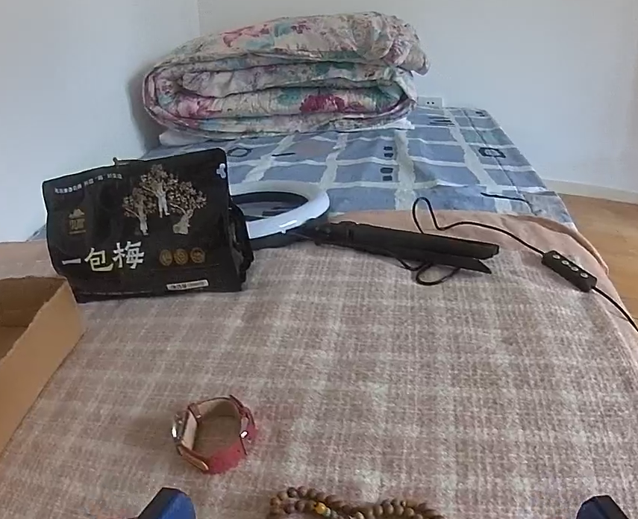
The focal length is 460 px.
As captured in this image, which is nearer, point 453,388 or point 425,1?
point 453,388

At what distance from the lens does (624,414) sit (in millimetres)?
275

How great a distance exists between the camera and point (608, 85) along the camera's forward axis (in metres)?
1.386

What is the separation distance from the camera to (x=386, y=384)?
338mm

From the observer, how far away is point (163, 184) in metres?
0.456

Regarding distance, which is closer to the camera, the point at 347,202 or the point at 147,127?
the point at 347,202

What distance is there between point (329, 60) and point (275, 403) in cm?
99.1

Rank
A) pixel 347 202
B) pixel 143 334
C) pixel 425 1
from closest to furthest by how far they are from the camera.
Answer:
pixel 143 334 → pixel 347 202 → pixel 425 1

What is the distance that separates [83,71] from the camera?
972mm

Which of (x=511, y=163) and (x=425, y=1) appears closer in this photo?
(x=511, y=163)

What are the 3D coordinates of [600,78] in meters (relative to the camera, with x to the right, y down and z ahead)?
(0.987, -0.734, 1.385)

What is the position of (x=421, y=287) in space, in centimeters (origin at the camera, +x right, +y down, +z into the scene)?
(10.5, 2.7, 46.5)

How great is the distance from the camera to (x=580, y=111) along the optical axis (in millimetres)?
1464

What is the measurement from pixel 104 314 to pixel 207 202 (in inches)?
6.80

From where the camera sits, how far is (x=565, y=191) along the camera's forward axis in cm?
161.6

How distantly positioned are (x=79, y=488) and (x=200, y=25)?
66.51 inches

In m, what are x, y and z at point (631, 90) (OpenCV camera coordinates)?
(1.123, -0.715, 1.368)

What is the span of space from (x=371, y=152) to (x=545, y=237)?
51.5 centimetres

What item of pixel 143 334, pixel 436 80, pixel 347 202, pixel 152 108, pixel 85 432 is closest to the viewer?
pixel 85 432

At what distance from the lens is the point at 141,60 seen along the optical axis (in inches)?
48.01

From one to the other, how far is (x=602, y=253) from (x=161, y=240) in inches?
48.63

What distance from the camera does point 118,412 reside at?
338 millimetres

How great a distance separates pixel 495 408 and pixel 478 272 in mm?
208
